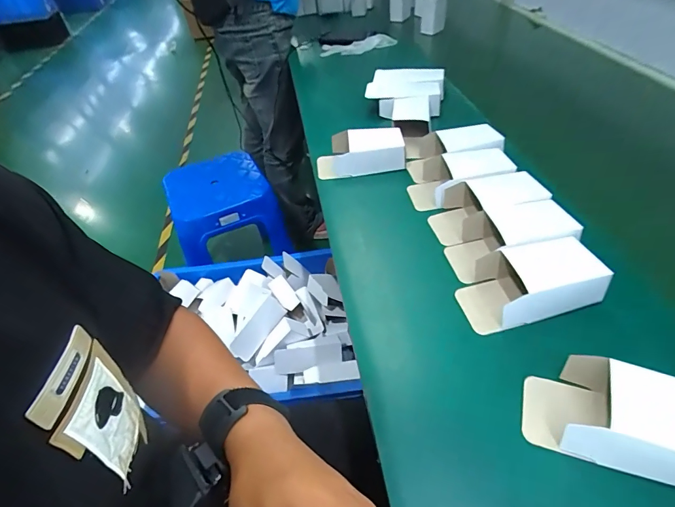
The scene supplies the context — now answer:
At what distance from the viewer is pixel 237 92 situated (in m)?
1.30

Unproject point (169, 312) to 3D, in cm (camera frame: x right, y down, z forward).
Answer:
(-16.1, 5.6, 36.1)

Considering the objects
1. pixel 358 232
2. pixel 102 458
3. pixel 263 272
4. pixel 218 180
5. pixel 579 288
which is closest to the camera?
pixel 102 458

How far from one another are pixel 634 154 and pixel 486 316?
1.07 meters

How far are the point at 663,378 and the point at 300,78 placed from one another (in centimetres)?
97.9

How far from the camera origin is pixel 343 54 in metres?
1.08

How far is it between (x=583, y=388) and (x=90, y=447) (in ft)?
1.29

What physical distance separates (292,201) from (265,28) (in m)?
0.62

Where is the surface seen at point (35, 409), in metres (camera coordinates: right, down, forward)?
(-0.156, 0.080, 0.194)

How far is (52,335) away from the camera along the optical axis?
8.41 inches

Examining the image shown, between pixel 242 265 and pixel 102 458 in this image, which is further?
pixel 242 265

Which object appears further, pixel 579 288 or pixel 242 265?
pixel 242 265

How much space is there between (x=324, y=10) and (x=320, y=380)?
50.56 inches

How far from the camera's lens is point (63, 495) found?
0.20 m

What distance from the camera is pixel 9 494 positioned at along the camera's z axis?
17.7cm

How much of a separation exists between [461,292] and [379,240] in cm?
13.5

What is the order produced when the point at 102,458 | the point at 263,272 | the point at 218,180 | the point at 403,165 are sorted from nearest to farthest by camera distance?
1. the point at 102,458
2. the point at 403,165
3. the point at 263,272
4. the point at 218,180

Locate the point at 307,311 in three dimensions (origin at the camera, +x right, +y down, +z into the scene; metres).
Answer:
(-0.074, 0.144, 0.931)

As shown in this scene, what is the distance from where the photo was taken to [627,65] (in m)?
0.91

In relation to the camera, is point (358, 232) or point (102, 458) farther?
point (358, 232)

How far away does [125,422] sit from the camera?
0.26 meters

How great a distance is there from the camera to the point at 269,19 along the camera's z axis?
1.02m

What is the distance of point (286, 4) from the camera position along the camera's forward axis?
3.493 ft
